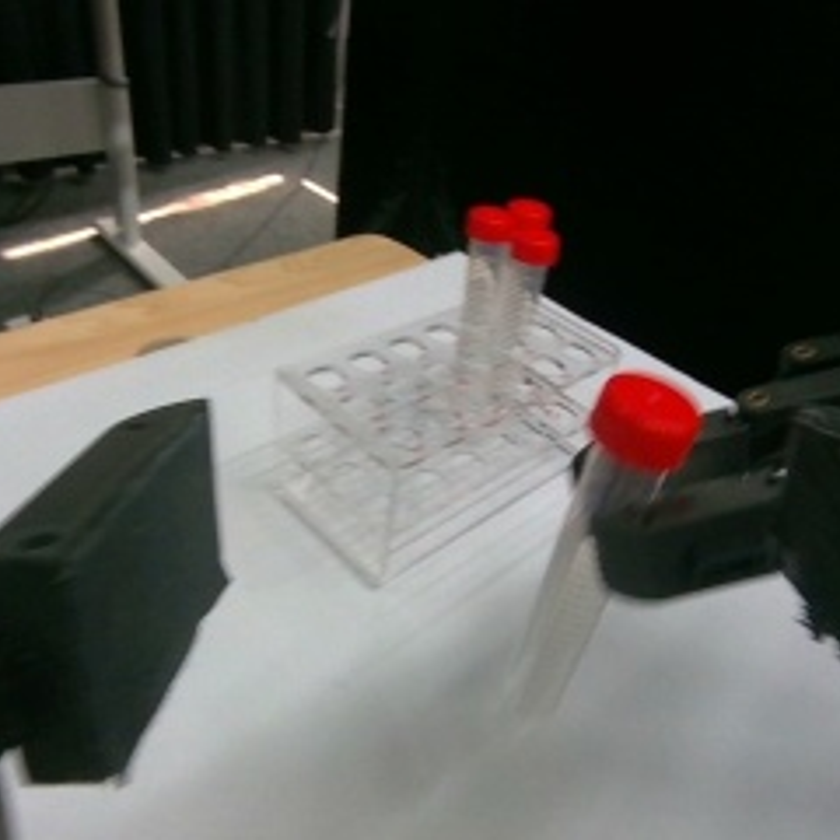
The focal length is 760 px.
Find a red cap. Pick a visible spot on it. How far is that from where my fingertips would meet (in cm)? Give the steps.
Where the fingertips would meet: at (492, 471), depth ≈ 11.4 cm
Red cap: at (645, 414), depth ≈ 15.0 cm
Forward = object depth - fingertip depth = 15.0 - 11.4 = 3.6 cm
Right of the fingertips ≈ 3.4 cm
Down from the fingertips ≈ -0.9 cm
Total distance = √(forward² + right² + down²) = √(3.6² + 3.4² + (-0.9)²) = 5.0 cm
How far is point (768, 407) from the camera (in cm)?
18.6
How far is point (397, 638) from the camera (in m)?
0.316
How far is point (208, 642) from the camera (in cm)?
30.3
